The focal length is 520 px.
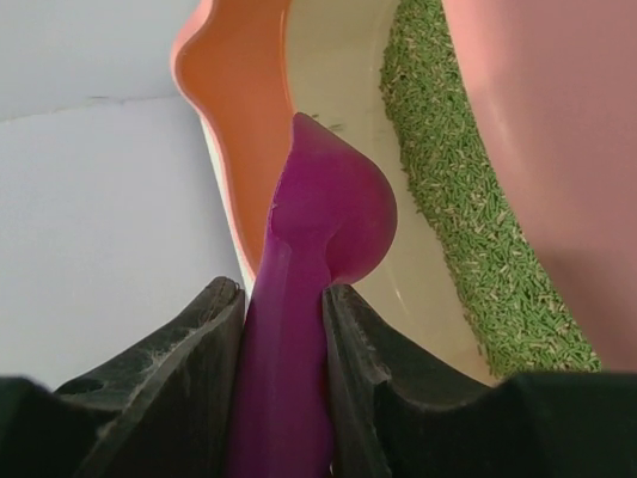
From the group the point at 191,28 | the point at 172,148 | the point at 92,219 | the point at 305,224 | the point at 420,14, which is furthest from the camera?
the point at 172,148

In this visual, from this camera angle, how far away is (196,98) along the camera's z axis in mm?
297

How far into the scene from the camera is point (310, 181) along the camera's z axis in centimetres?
18.5

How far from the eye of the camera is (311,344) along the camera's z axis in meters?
0.137

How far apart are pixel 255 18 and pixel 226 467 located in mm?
253

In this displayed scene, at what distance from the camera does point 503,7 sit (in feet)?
0.331

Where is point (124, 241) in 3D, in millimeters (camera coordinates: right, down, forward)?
(-350, 5, 913)

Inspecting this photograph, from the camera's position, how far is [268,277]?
0.153m

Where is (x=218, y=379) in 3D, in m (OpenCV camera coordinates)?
(-0.020, 0.027, 0.100)

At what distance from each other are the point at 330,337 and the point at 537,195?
56 mm

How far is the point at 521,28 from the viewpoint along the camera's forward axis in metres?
0.101

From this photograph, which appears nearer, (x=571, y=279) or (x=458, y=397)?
(x=458, y=397)

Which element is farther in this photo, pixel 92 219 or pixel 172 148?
pixel 172 148

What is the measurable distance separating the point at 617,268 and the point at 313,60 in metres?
0.288

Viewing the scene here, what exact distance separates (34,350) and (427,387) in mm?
918

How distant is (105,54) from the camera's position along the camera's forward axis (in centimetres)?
75.0

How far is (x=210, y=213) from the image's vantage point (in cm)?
97.9
